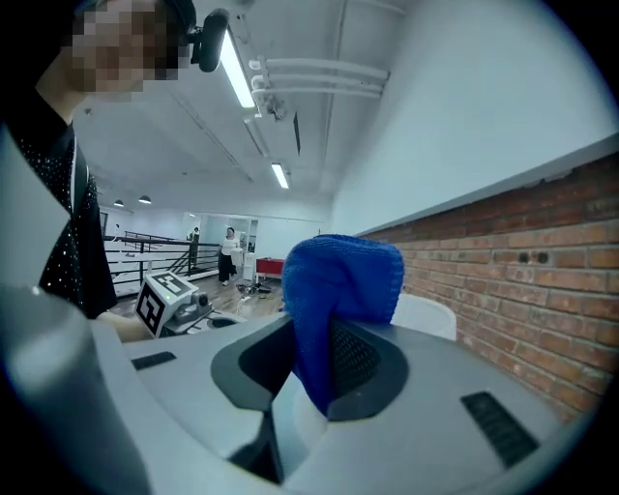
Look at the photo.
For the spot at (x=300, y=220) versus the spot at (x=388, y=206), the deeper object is the spot at (x=300, y=220).
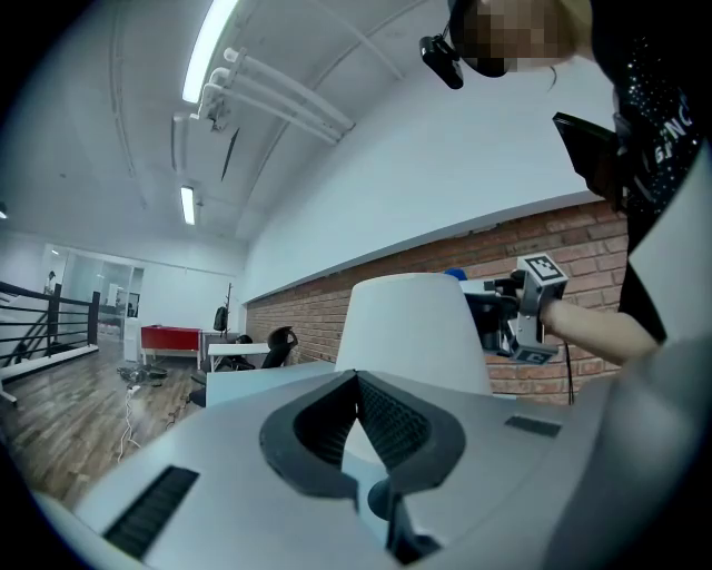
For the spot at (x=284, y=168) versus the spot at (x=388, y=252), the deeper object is the spot at (x=284, y=168).
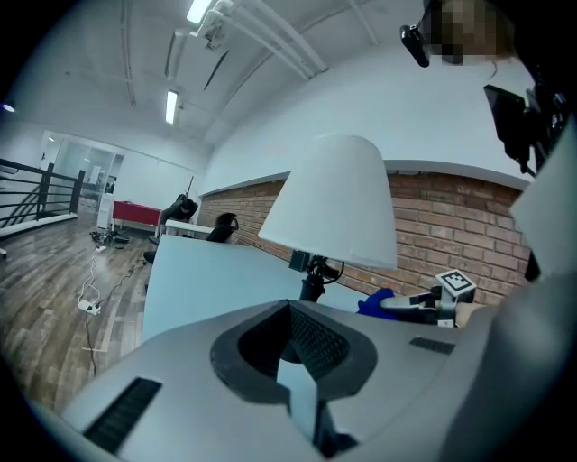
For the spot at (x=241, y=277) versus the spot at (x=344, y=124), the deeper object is the spot at (x=344, y=124).
